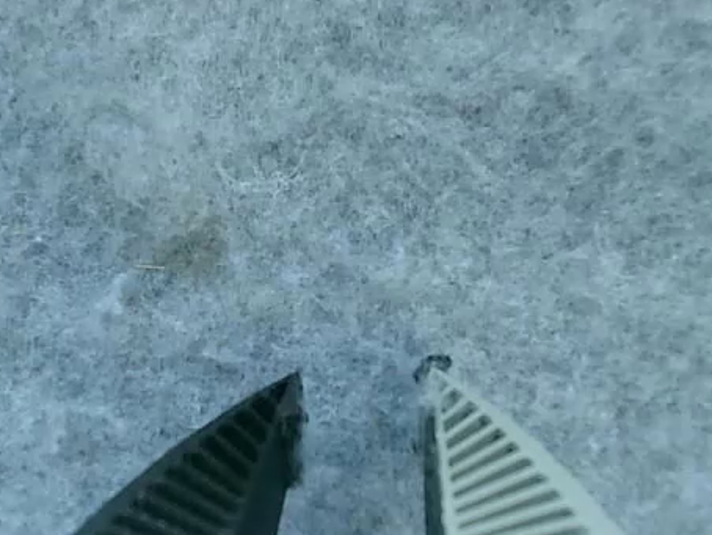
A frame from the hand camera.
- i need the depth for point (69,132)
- Approx. 6 inches.
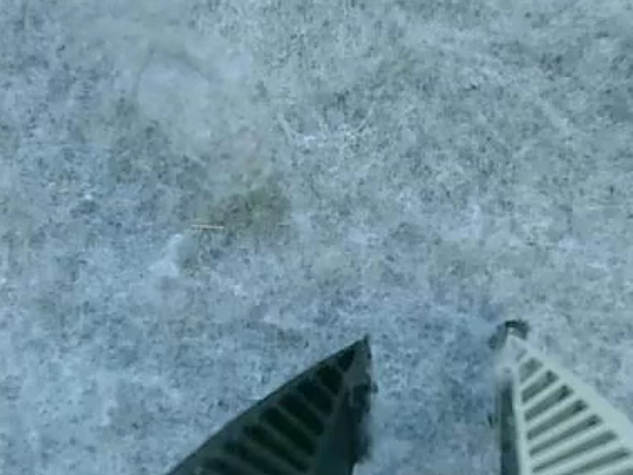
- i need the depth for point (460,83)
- Approx. 5 inches.
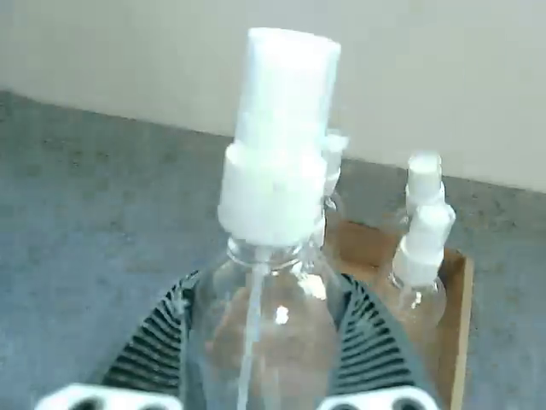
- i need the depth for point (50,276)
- Approx. 13 inches.
